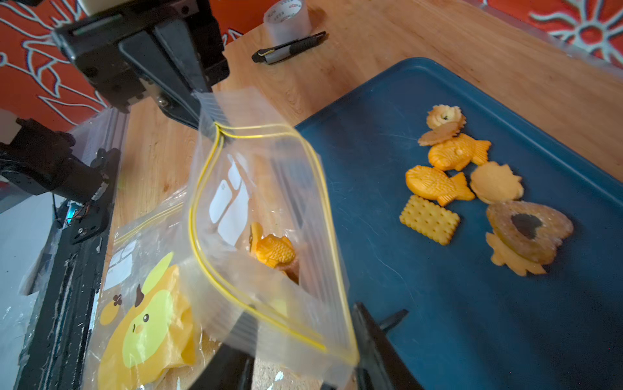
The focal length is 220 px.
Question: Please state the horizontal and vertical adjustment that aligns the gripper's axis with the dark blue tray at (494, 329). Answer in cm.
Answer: Right: 15 cm and down: 9 cm.

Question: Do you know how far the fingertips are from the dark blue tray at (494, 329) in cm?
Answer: 19 cm.

